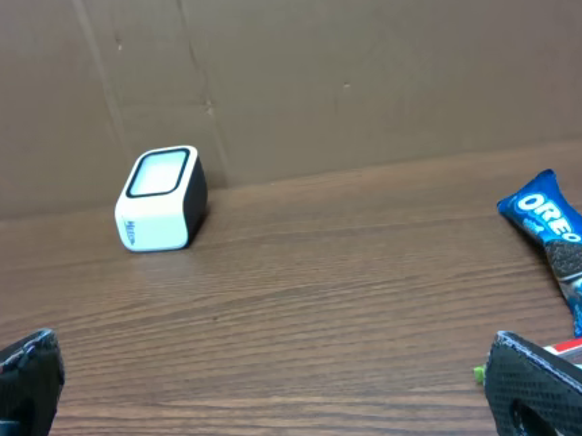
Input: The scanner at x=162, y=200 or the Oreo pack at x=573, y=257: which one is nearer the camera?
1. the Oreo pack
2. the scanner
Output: 1. the Oreo pack
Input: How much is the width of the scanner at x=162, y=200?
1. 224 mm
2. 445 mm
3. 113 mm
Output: 3. 113 mm
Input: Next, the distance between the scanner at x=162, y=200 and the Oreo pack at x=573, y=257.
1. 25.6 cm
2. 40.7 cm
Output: 2. 40.7 cm
